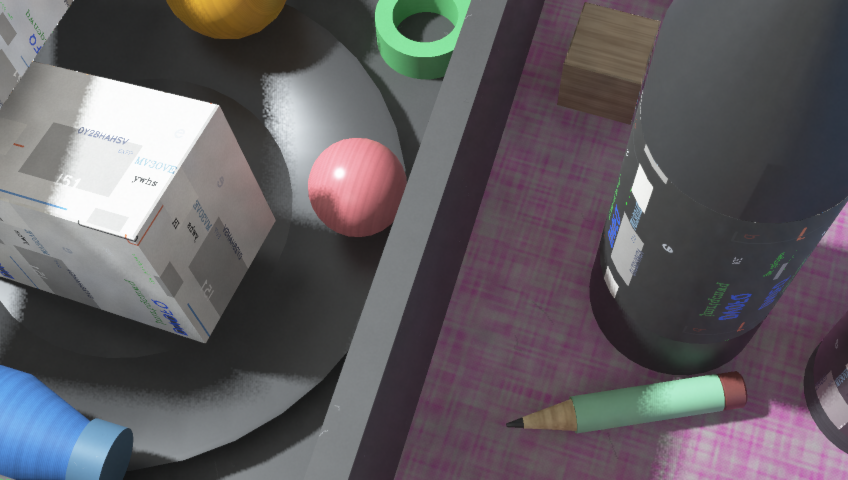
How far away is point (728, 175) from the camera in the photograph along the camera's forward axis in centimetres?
33.3

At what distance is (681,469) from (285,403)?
0.167m

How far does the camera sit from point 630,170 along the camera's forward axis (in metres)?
0.391

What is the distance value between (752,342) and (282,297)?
0.207m

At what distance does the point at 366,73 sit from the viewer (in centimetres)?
53.4

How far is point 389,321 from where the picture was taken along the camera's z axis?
1.222 feet

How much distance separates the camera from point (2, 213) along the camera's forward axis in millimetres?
430

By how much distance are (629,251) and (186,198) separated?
0.166 metres

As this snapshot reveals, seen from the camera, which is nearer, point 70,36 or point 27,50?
point 27,50

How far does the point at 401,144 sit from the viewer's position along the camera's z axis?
0.536 meters

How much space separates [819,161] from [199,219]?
0.752 feet

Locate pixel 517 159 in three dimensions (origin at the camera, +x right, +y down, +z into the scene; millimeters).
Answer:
(44, -38, 534)

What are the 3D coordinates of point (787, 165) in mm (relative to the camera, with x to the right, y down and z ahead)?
(103, -21, 319)

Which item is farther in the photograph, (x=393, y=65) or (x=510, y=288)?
(x=393, y=65)

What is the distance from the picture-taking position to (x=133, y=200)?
16.00 inches

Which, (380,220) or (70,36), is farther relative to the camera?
(70,36)

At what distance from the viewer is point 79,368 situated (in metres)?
0.485
